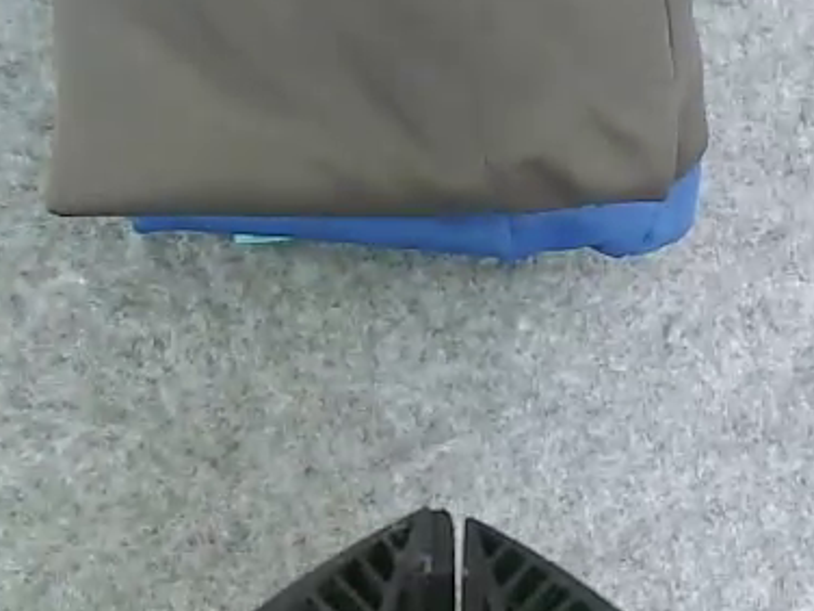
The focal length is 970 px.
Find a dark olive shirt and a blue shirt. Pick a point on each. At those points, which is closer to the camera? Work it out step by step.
Dark olive shirt: pixel (364, 33), depth ≈ 22.5 cm
Blue shirt: pixel (464, 235), depth ≈ 25.2 cm
Depths: 22.5 < 25.2
Answer: dark olive shirt
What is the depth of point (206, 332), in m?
0.259
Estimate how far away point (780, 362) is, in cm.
31.6
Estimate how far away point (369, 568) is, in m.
0.121
